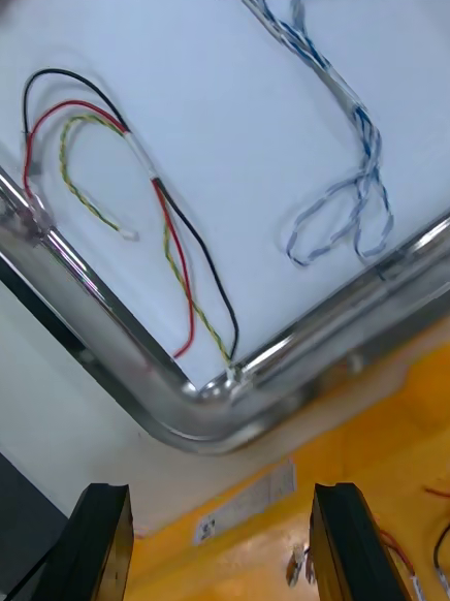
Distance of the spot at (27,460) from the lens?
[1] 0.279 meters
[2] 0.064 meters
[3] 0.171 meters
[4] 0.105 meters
[1]
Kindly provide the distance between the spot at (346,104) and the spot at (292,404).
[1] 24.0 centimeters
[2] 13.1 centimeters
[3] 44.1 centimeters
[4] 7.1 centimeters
[2]
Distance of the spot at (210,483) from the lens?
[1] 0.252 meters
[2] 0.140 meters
[1]
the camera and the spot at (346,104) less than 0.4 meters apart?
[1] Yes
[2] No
[1]
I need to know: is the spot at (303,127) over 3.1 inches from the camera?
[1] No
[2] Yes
[2]
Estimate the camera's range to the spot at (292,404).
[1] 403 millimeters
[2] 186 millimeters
[2]
